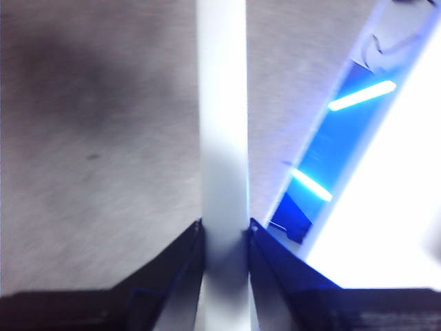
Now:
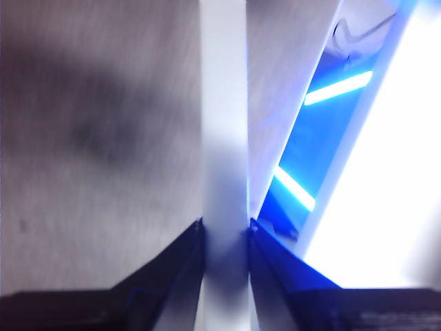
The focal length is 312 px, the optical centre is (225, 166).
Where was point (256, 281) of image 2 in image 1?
on the gripper
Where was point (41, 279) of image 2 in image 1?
[99, 206]
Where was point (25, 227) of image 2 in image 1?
[93, 157]
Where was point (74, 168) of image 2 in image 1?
[141, 110]
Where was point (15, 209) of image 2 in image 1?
[87, 141]
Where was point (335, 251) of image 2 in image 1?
[358, 213]
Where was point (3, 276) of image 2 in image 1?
[66, 199]
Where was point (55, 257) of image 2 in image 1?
[114, 187]
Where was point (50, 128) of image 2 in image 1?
[125, 74]
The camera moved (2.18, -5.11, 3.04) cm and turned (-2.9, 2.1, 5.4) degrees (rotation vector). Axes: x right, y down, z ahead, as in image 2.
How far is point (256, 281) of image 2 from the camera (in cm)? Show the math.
Match in image 1: it moves with the camera, so can't triangulate
Depth ≈ 8.2 cm
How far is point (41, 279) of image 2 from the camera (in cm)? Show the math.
Match in image 1: (99, 206)
Lens distortion: small
Without the rotation = (99, 206) rotated by (2.9, -2.1, -5.4) degrees = (90, 203)
Disparity in y = 203 − 279 = -76 px
Pixels from centre = 203 − 166 = 37 px
Depth = (focal length × move down − pixels from centre × move ahead) / disparity = (312 × (-5.11) − 37 × 3.04) / (-76) = (-1594.32 − 112.48) / (-76) = -1706.8 / (-76) = 22.5 cm
